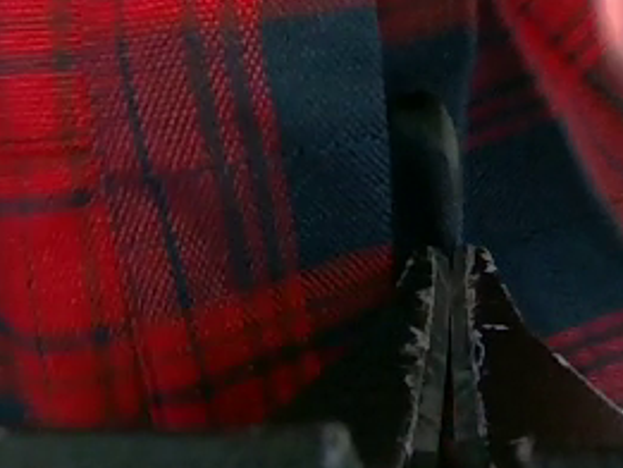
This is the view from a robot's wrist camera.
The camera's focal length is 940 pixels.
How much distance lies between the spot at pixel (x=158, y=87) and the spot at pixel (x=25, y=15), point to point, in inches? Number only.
1.0
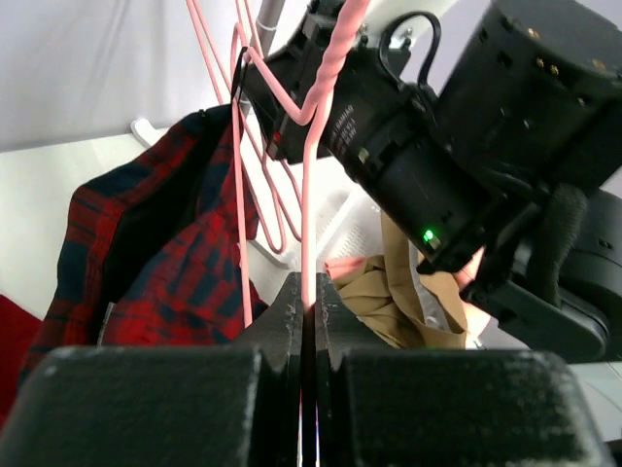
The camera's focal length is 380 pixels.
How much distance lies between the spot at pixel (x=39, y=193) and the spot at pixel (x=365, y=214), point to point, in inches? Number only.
21.7
